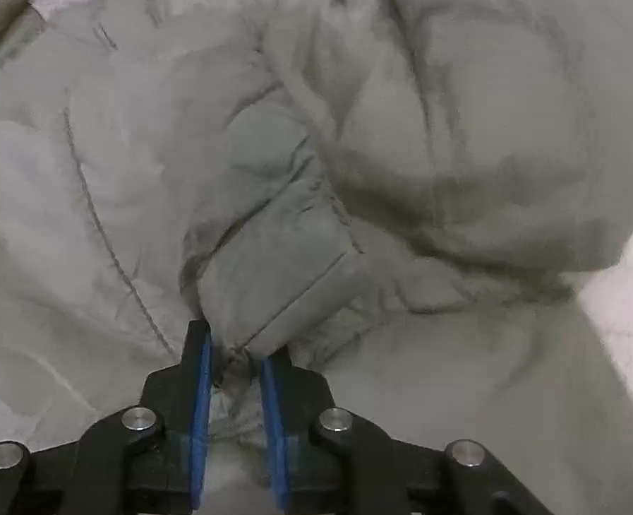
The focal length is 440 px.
Depth reading at the puffy grey coat at (70, 172)?
Answer:
13.3cm
What is the distance between the camera and point (514, 199)?
Answer:
12.9cm
What's the z-distance of point (485, 241) from the camera?
Answer:
13.5cm
What is the distance between the camera and point (444, 376)?
Answer:
12.8cm
Compare point (193, 477) with point (351, 186): which one is closer to the camera?
Answer:
point (193, 477)
